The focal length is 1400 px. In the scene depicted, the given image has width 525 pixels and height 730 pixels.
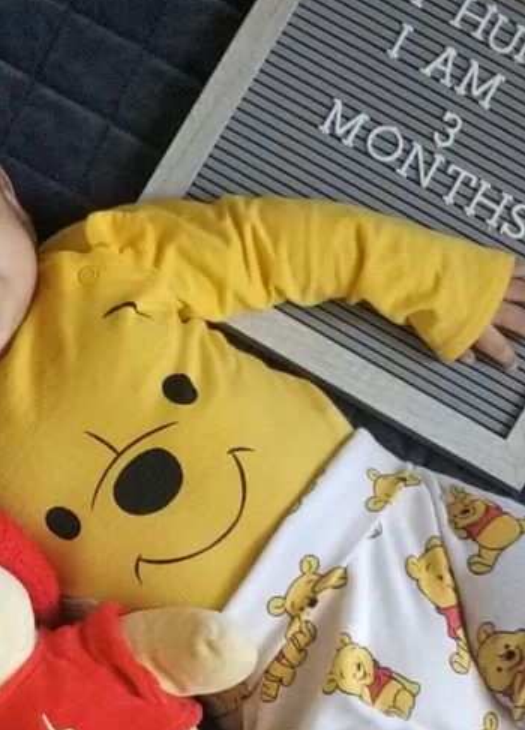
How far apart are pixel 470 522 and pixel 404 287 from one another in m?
0.17

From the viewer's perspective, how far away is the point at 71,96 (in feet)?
3.52

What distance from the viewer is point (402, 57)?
1.07 meters

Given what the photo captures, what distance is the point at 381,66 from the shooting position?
107 centimetres

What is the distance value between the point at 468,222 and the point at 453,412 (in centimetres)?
14

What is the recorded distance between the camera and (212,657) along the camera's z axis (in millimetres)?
851

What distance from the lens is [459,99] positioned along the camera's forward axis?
1.07 metres

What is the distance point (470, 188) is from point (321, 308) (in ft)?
0.48

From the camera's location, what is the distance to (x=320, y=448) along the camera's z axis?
961mm

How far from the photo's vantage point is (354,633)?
0.91m

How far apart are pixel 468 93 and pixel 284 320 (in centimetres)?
23

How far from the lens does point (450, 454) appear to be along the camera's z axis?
40.1 inches

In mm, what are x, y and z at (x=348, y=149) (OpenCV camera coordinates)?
(65, -162, 1059)

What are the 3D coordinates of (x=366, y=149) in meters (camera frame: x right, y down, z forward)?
(0.08, -0.16, 1.06)

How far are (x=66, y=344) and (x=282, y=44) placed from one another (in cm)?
30

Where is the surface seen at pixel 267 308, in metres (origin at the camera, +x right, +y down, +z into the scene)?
(0.00, -0.04, 1.02)

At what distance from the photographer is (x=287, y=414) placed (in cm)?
96

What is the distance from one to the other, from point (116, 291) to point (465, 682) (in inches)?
14.0
